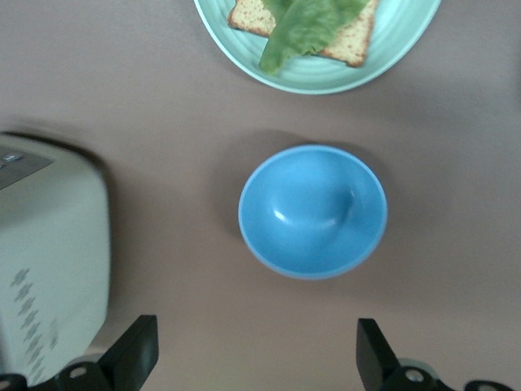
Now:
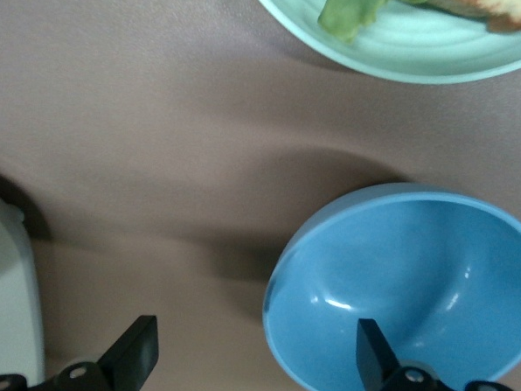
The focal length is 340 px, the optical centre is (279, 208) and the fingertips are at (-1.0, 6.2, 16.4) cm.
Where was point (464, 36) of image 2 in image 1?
[336, 68]
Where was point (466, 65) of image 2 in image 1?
[336, 83]
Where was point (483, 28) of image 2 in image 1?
[344, 64]
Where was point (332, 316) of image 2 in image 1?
[279, 224]
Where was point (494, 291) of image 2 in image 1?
[368, 207]
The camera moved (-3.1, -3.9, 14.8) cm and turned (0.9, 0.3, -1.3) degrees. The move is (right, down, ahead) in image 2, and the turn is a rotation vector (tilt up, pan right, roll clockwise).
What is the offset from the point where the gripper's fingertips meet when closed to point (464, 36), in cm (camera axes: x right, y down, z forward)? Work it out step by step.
Same point in image 1: (336, 68)
Lens distortion: small
With the camera's turn undone = (336, 68) rotated by (-0.9, -0.3, 1.3) degrees = (337, 76)
Shift in x = 337 − 464 = -127 px
Pixels from centre = 337 − 279 = 58 px
Depth = (focal length × move right − pixels from centre × move ahead) ÷ shift = (340 × (-3.1) − 58 × 14.8) ÷ (-127) = (-1054 − 858.4) ÷ (-127) = -1912.4 ÷ (-127) = 15.1 cm
Right of the camera ≈ 8.4 cm
Down from the camera ≈ -7.8 cm
Offset = (right, down, depth) − fingertips = (8.4, -7.8, 15.1) − (-1.0, 6.2, 16.4) = (9.4, -14.0, -1.3) cm
If I closed now, would that point be between the fingertips? no
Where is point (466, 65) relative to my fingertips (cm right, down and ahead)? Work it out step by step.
Same point in image 1: (336, 83)
Lens distortion: small
With the camera's turn undone = (336, 83) rotated by (-0.9, -0.3, 1.3) degrees = (337, 90)
Shift in x = 337 − 466 = -129 px
Pixels from centre = 337 − 279 = 58 px
Depth = (focal length × move right − pixels from centre × move ahead) ÷ shift = (340 × (-3.1) − 58 × 14.8) ÷ (-129) = (-1054 − 858.4) ÷ (-129) = -1912.4 ÷ (-129) = 14.8 cm
Right of the camera ≈ 8.3 cm
Down from the camera ≈ -6.3 cm
Offset = (right, down, depth) − fingertips = (8.3, -6.3, 14.8) − (-1.0, 6.2, 16.4) = (9.3, -12.5, -1.6) cm
If I closed now, would that point be between the fingertips? no
